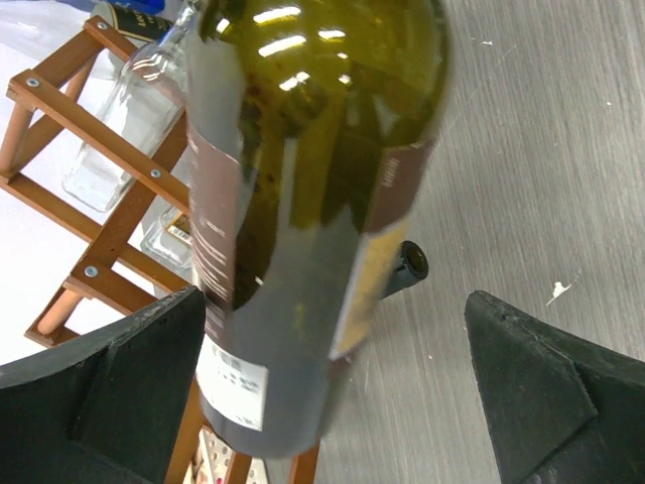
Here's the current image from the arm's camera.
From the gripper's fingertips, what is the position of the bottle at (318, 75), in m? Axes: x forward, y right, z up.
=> [-0.054, -0.002, 0.055]
